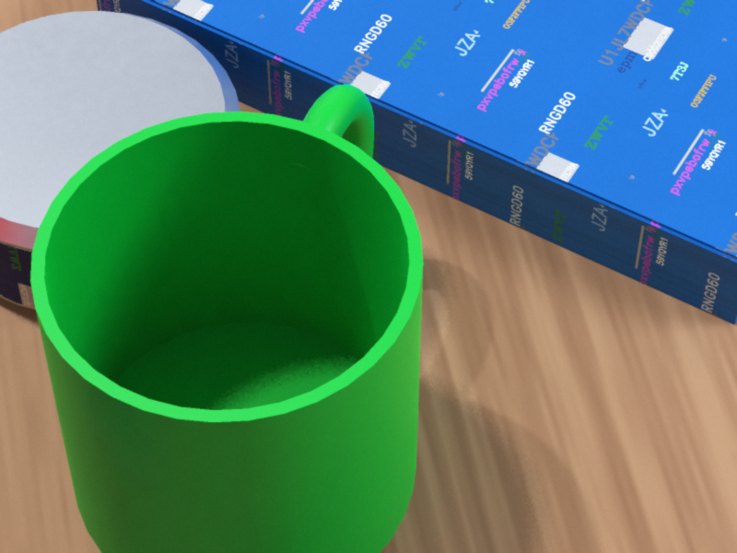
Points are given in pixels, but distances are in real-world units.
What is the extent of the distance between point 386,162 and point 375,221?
9.8 centimetres

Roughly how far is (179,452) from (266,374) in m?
0.09

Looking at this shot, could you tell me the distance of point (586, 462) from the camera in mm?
531

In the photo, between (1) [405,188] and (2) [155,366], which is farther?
(1) [405,188]

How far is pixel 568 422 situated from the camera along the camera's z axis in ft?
1.77

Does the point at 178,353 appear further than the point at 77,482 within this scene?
Yes

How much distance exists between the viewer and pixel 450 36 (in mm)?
585

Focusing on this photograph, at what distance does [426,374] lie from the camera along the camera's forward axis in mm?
548

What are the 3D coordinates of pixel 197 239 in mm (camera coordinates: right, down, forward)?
(-42, -9, 522)

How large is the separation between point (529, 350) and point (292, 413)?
0.412 ft

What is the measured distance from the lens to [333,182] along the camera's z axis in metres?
0.50

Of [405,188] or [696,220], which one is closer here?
[696,220]

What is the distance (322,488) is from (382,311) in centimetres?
6.1

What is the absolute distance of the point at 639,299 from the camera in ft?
1.85

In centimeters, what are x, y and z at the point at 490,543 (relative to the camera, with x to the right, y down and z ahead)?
(3.0, 6.6, 51.7)

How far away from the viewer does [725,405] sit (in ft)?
1.78

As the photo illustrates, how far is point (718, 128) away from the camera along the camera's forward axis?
1.852 feet
